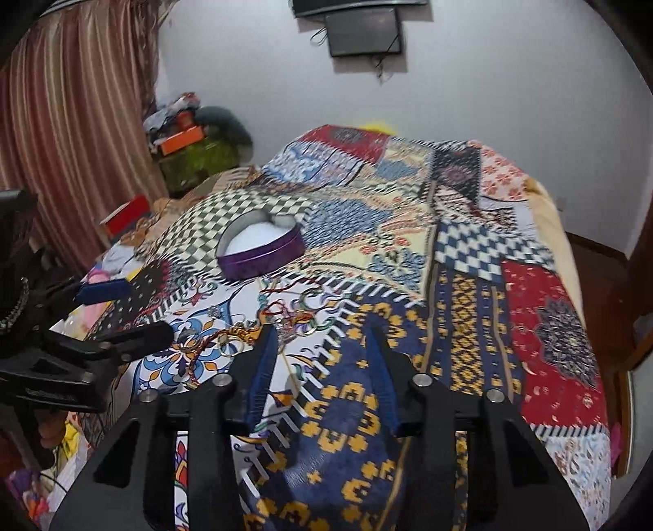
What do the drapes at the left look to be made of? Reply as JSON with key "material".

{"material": "fabric"}

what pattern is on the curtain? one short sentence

The curtain has vertical stripes.

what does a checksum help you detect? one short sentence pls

It helps detect whether data was changed or corrupted in storage or transfer.

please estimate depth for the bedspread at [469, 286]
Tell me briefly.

The camera is 8.7 inches from the bedspread at [469, 286].

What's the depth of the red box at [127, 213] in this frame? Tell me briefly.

38.4 inches or so.

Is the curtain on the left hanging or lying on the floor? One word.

Hanging

